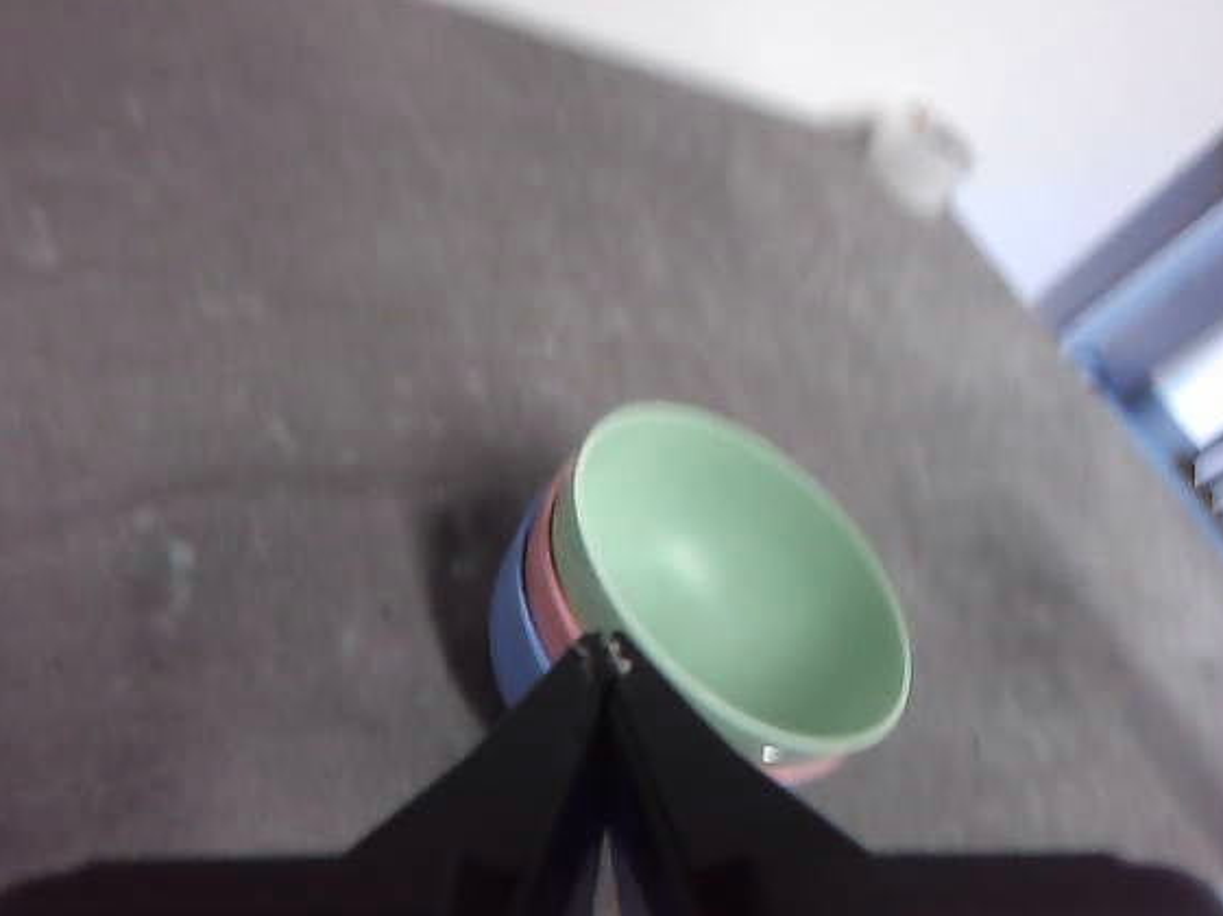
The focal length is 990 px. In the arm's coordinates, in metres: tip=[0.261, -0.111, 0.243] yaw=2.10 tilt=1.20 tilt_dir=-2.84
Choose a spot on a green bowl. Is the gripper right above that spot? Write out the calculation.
Green bowl: pixel (729, 574)
Going straight down, the gripper lands: below the picture
Error right in the picture ≈ 0.165 m
Error up in the picture ≈ 0.200 m
Picture right, in the arm's axes = (cos(yaw), sin(yaw)) = (cos(2.10), sin(2.10)) = (-0.505, 0.863)
Picture up, in the arm's axes = (-sin(yaw), cos(yaw)) = (-0.863, -0.505)
Move = error right × picture right + error up × picture up = 0.165 × (-0.505, 0.863) + 0.200 × (-0.863, -0.505) = (-0.256, 0.041) m
Goal = tip + move = (0.261, -0.111) + (-0.256, 0.041) = (0.005, -0.070) m
Distance to move = √((-0.256)² + 0.041²) = 0.259 m
Lined up (within 0.02 m)? 0.259 ≥ 0.02, so no
